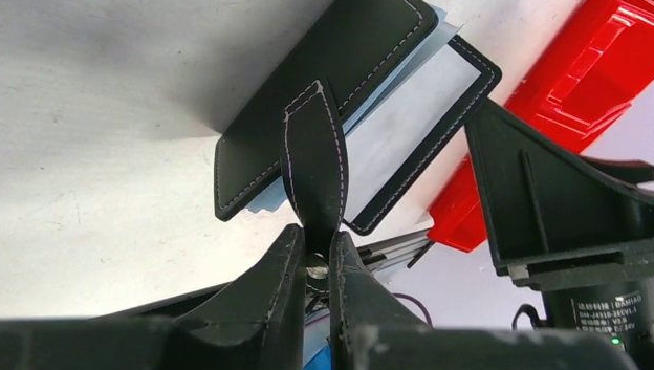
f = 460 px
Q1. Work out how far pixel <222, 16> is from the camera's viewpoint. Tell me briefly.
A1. Roughly 17.0 centimetres.

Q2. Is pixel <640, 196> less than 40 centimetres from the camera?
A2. Yes.

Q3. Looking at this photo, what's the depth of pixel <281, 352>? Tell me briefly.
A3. Depth: 7.1 centimetres.

